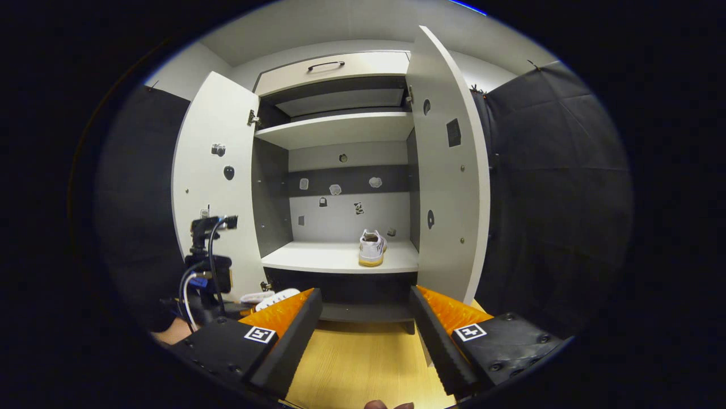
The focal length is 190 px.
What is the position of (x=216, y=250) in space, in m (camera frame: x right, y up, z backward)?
(-0.330, -0.106, -0.298)

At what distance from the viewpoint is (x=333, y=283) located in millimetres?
685

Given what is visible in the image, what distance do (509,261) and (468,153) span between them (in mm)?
1013

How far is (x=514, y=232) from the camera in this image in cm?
74.6

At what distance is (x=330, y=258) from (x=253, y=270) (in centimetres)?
24.4

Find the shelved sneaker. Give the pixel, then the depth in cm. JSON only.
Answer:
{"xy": [372, 248], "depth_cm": 47.7}

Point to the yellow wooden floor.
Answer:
[363, 363]

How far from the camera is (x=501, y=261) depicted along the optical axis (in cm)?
82.7

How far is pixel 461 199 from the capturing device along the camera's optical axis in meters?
0.21

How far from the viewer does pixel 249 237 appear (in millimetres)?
436

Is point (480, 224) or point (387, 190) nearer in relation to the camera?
point (480, 224)

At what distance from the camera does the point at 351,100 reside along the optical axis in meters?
0.57

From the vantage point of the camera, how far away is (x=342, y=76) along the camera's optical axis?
38.9cm

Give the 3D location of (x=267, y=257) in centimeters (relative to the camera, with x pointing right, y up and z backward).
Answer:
(-32.2, -18.2, -52.8)

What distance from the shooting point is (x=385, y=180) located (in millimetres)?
710

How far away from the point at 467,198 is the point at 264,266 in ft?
1.88

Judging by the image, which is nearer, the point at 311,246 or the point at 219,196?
the point at 219,196

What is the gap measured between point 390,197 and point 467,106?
567mm

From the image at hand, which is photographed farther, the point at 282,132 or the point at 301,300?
the point at 282,132
